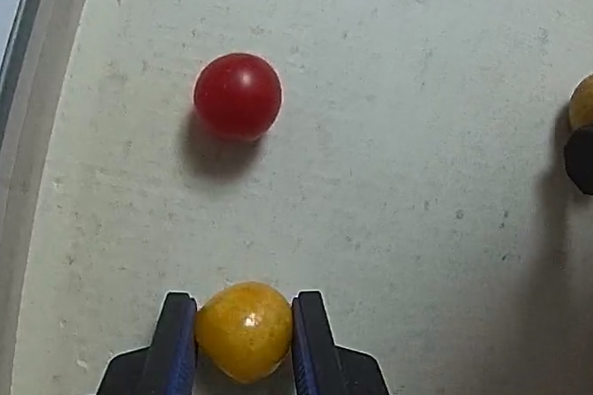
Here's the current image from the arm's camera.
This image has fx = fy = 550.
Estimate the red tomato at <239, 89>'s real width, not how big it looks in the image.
0.8 inches
